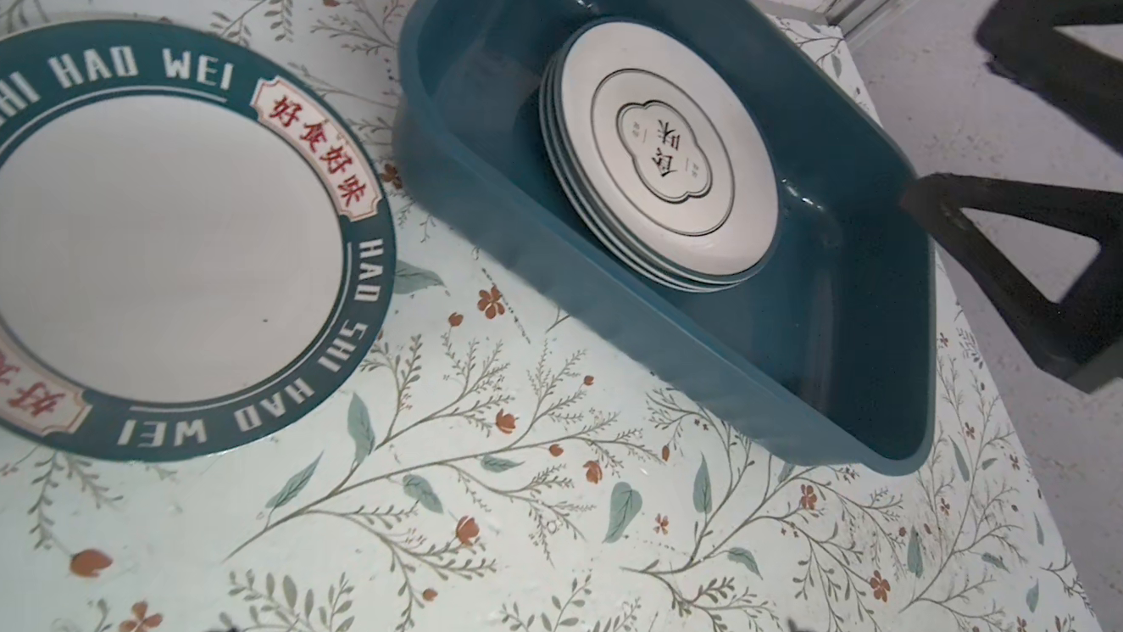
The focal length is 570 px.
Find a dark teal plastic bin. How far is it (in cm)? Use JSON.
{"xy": [844, 327], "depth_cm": 40.9}
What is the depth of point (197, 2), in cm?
28.4
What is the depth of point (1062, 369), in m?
0.201
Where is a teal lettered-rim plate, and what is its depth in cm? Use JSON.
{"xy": [130, 239], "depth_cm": 23.6}
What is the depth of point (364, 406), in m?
0.260
